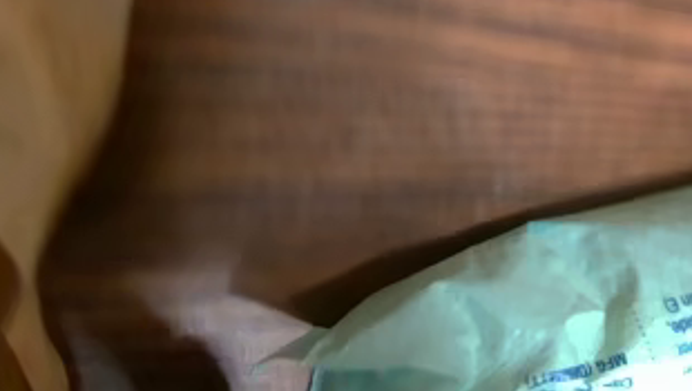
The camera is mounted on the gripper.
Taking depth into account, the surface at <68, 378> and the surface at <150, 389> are 1 centimeter apart.
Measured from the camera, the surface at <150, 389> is 9 centimeters away.
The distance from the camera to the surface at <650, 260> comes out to 9 centimeters.
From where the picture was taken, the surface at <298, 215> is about 8 centimeters away.
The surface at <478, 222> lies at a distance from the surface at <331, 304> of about 2 centimeters.
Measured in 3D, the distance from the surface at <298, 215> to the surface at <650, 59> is 5 centimeters.
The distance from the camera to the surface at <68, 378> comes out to 8 centimeters.
